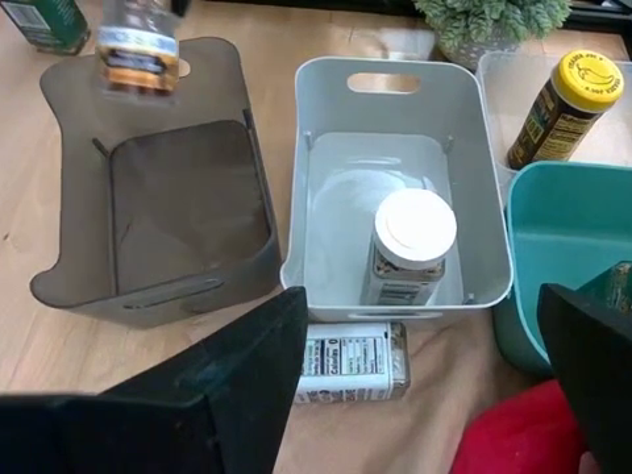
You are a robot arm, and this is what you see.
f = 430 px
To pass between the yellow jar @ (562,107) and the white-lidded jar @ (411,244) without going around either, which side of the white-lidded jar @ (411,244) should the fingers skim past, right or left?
right
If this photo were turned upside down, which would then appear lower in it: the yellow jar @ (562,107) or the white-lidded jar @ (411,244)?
the yellow jar
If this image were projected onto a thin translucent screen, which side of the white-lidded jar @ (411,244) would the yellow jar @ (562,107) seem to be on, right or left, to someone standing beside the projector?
right
